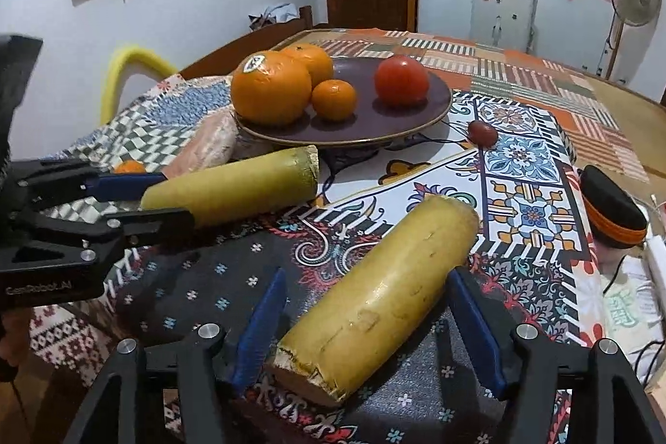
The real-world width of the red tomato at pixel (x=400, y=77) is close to 46 mm.
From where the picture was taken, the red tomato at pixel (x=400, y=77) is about 233 mm away.
